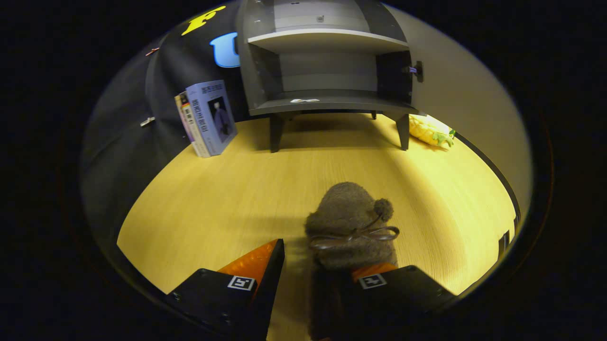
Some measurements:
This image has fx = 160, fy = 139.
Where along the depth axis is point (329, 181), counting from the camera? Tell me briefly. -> Around 26.0 centimeters.
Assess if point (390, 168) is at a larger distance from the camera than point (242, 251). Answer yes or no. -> Yes.
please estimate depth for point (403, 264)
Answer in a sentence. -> I'd estimate 12.4 centimeters.
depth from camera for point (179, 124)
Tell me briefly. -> Somewhere near 58.1 centimeters.
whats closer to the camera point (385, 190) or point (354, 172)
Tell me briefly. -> Closer: point (385, 190)
